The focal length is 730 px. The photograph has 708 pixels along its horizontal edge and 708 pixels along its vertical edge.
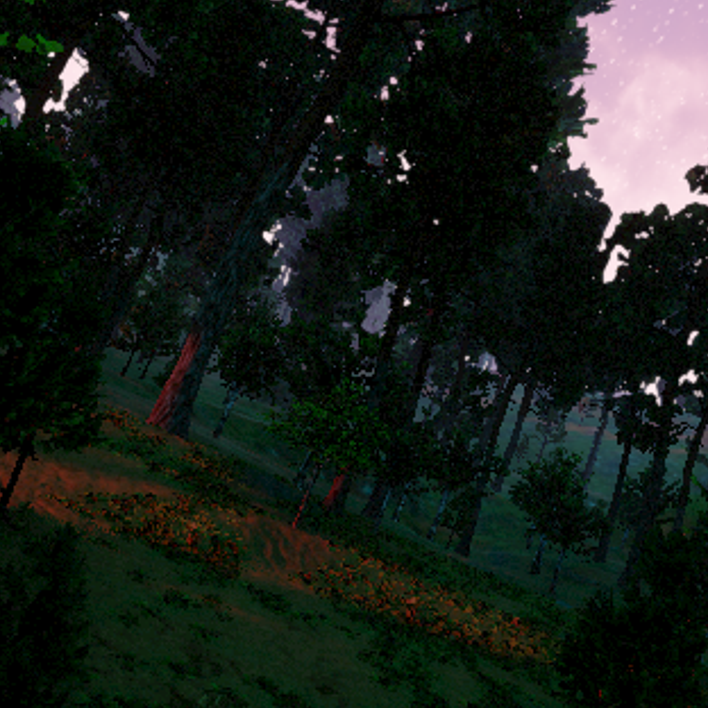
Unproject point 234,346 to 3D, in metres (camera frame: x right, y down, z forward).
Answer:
(-7.08, -0.62, 43.64)

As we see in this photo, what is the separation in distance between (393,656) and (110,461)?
12.8 meters

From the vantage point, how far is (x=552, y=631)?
2735 cm

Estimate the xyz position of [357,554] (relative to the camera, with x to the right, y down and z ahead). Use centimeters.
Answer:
(15, 728, 2730)

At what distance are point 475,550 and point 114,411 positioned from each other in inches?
1127

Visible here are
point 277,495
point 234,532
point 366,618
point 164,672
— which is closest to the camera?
point 164,672

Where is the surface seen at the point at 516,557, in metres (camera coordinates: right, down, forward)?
(10.65, 13.12, 48.20)

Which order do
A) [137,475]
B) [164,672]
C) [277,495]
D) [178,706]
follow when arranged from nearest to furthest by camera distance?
[178,706] < [164,672] < [137,475] < [277,495]

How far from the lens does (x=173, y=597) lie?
735 inches

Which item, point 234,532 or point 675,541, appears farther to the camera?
point 234,532

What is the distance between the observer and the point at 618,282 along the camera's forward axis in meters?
52.0

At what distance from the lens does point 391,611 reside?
24748mm

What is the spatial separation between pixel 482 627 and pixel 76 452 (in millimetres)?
15597

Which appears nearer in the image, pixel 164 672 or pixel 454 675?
pixel 164 672

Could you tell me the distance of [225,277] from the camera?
112 feet

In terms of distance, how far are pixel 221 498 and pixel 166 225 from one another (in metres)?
55.7

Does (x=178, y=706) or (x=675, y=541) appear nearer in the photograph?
(x=178, y=706)

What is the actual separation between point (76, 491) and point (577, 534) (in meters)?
25.4

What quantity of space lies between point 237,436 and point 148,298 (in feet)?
36.7

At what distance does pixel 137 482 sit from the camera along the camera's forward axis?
26.2 meters

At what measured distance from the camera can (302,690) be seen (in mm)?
16426

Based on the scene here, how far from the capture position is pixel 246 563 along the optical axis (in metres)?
24.0

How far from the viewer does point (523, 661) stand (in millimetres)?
24224
